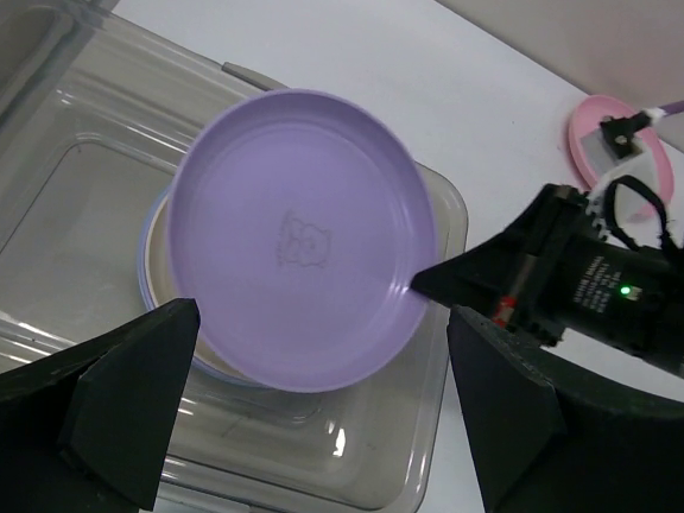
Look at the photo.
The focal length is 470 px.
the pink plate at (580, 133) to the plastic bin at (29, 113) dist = 27.0 inches
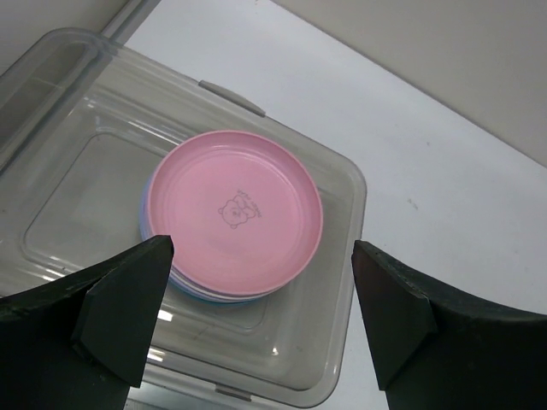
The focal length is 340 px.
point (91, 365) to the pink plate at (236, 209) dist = 12.2 inches
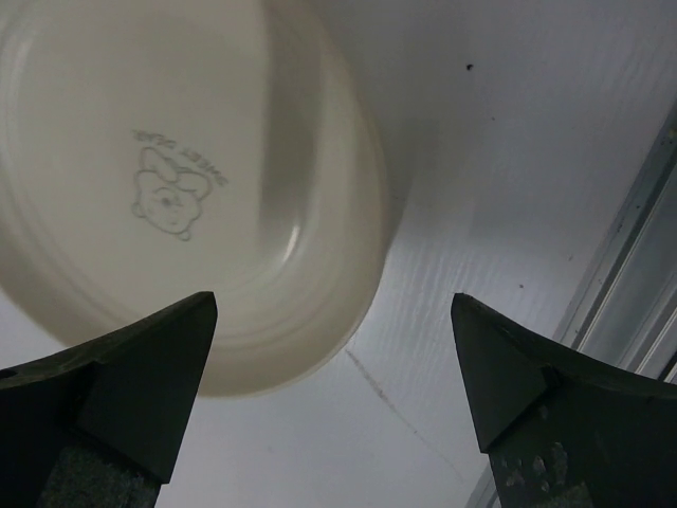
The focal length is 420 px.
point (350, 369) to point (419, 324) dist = 1.8 inches
